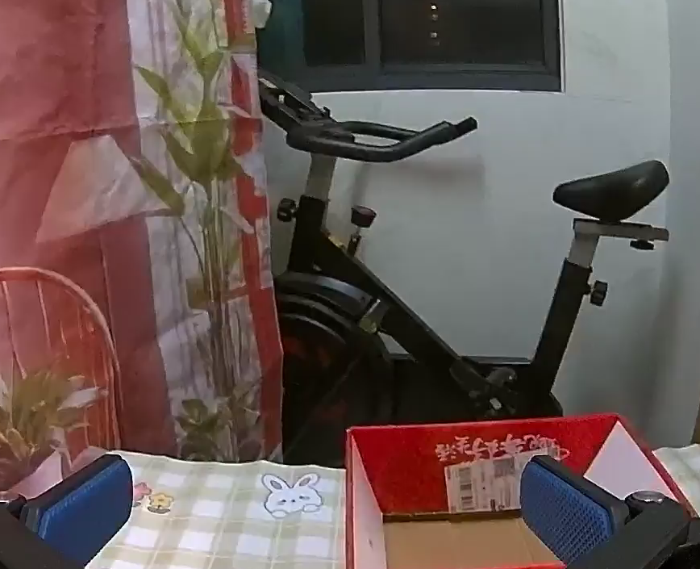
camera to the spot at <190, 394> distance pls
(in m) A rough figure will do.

1.0

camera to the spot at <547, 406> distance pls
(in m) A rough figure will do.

1.3

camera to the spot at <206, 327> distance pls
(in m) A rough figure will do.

1.1

